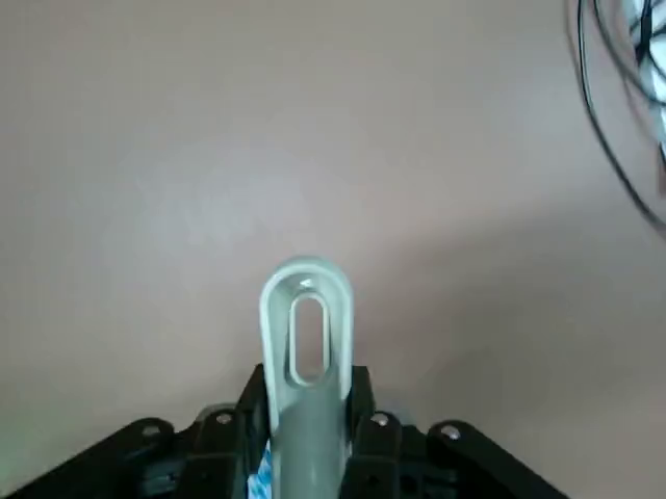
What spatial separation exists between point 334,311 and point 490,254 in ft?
1.325

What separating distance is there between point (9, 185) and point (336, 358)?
1.855ft

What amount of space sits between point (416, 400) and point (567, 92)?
0.424m

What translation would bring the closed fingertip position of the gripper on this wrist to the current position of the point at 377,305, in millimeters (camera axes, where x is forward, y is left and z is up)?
(352, -61, -12)

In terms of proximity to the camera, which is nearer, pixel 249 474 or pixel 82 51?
pixel 249 474

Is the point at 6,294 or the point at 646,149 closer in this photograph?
the point at 646,149

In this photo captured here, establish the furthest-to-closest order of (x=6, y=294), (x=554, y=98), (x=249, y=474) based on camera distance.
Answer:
(x=6, y=294), (x=554, y=98), (x=249, y=474)

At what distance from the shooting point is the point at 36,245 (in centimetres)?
51.4

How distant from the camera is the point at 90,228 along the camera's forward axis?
20.11 inches

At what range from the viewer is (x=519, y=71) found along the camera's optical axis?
1.586 ft

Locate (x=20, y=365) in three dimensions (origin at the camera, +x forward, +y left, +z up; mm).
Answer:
(525, 413, -145)

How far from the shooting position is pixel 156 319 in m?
0.517

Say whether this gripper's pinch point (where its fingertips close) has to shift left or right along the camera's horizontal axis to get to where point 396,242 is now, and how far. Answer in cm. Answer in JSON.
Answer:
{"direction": "right", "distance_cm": 8.5}

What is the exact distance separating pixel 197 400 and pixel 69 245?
0.258 m

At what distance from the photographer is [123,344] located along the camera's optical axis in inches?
20.48

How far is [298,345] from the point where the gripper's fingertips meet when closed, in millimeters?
377

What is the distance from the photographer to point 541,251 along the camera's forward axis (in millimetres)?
497

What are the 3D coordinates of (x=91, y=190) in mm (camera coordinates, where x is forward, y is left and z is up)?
(507, 309, 82)

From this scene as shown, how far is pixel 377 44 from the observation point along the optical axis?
486 mm

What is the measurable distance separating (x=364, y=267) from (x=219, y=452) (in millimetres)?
419

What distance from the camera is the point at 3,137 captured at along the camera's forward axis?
0.505 m

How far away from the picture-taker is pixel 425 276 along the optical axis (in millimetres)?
504

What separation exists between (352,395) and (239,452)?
0.038m

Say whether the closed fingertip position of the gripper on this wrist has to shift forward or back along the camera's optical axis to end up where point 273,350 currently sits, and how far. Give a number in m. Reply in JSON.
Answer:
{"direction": "back", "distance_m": 0.019}

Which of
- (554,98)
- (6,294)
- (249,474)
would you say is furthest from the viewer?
(6,294)

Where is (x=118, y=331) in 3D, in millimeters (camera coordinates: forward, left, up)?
(519, 280, -98)
